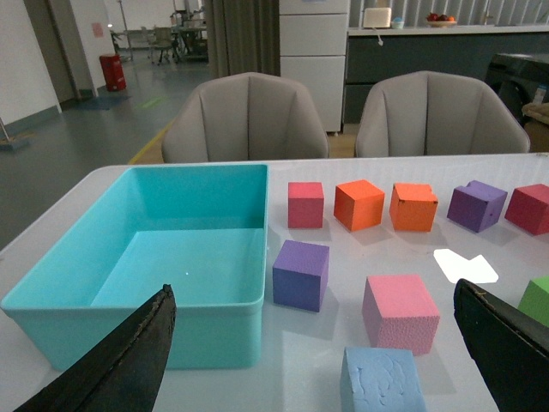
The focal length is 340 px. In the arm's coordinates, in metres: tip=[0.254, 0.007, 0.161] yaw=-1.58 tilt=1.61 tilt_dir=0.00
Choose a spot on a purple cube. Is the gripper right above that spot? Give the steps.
Purple cube: pixel (300, 268)
Going straight down, the gripper lands: below the image
Offset right in the image ≈ 0.026 m
Offset up in the image ≈ 0.241 m
Image right, in the arm's axes = (cos(yaw), sin(yaw)) = (cos(-1.58), sin(-1.58)) = (-0.009, -1.000)
Image up, in the arm's axes = (-sin(yaw), cos(yaw)) = (1.000, -0.009)
Move = offset right * image right + offset up * image up = 0.026 * (-0.009, -1.000) + 0.241 * (1.000, -0.009) = (0.241, -0.028) m
Target = tip + move = (0.254, 0.007) + (0.241, -0.028) = (0.495, -0.021) m
Length of the move = sqrt(0.241^2 + (-0.028)^2) = 0.243 m
Lined up (within 0.02 m)? 0.243 >= 0.02, so no
